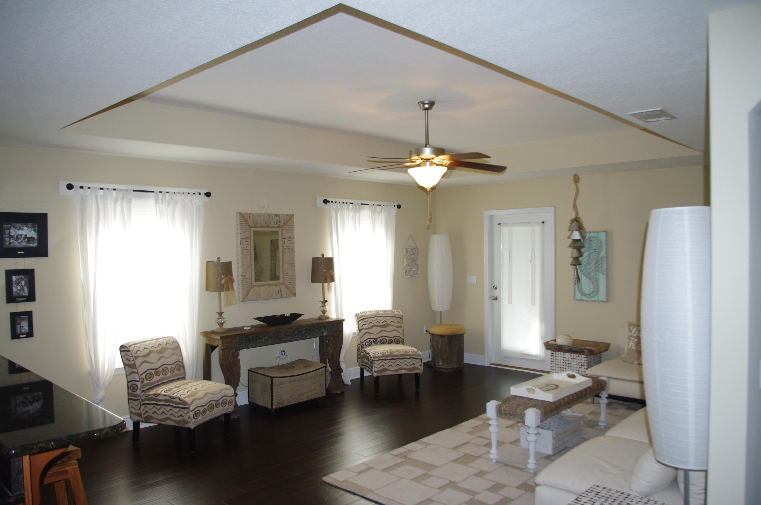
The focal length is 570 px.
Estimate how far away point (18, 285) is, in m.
4.45
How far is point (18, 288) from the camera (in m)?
4.45
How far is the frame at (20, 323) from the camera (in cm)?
445.4
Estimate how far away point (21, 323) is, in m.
4.44
